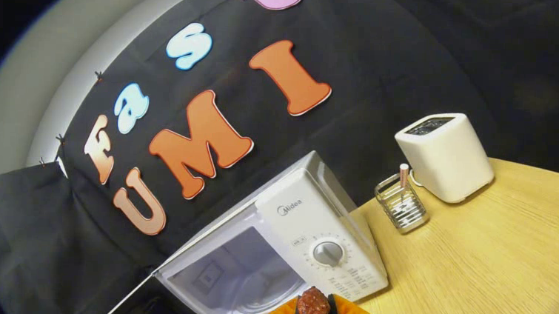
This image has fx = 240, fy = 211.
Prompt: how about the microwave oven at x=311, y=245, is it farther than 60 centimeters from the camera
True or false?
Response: false

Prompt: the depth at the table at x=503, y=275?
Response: 14.0 centimeters

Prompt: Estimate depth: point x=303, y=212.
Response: 27.7 centimeters

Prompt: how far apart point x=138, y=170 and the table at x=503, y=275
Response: 111.0 centimeters

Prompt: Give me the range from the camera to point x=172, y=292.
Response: 37.4 centimeters

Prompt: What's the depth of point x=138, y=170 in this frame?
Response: 86.2 centimeters

